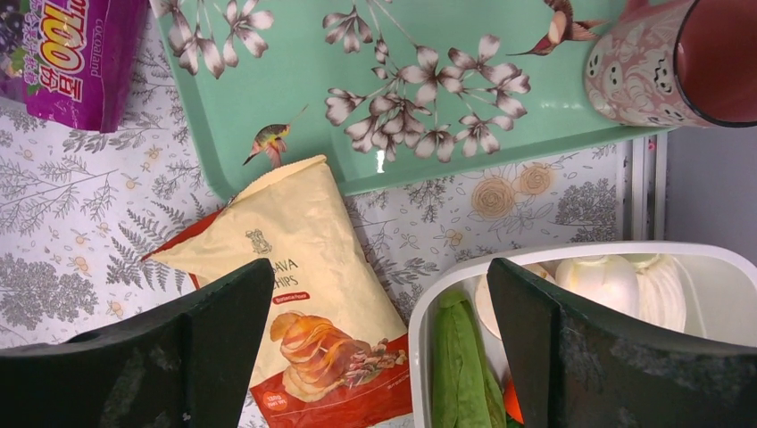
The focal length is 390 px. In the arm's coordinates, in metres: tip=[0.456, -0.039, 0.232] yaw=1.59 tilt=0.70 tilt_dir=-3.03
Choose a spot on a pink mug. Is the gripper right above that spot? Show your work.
Pink mug: at (671, 67)
Spot straight below the gripper: (399, 195)
Offset right in the picture: about 0.158 m
Offset up in the picture: about 0.090 m
Picture right, in the arm's axes = (cos(yaw), sin(yaw)) = (cos(1.59), sin(1.59)) = (-0.019, 1.000)
Picture up, in the arm's axes = (-sin(yaw), cos(yaw)) = (-1.000, -0.019)
Move = offset right * picture right + offset up * picture up = 0.158 * (-0.019, 1.000) + 0.090 * (-1.000, -0.019) = (-0.093, 0.156) m
Goal = tip + move = (0.456, -0.039) + (-0.093, 0.156) = (0.363, 0.117) m
Distance to move = sqrt((-0.093)^2 + 0.156^2) = 0.182 m
Lined up (within 0.02 m)? 0.182 >= 0.02, so no
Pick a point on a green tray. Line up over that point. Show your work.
Green tray: at (251, 95)
Spot straight below the gripper: (399, 195)
Offset right in the picture: about -0.135 m
Offset up in the picture: about 0.093 m
Picture right, in the arm's axes = (cos(yaw), sin(yaw)) = (cos(1.59), sin(1.59)) = (-0.019, 1.000)
Picture up, in the arm's axes = (-sin(yaw), cos(yaw)) = (-1.000, -0.019)
Move = offset right * picture right + offset up * picture up = -0.135 * (-0.019, 1.000) + 0.093 * (-1.000, -0.019) = (-0.090, -0.137) m
Goal = tip + move = (0.456, -0.039) + (-0.090, -0.137) = (0.366, -0.176) m
Distance to move = sqrt((-0.090)^2 + (-0.137)^2) = 0.164 m
Already lined up (within 0.02 m)? 0.164 >= 0.02, so no
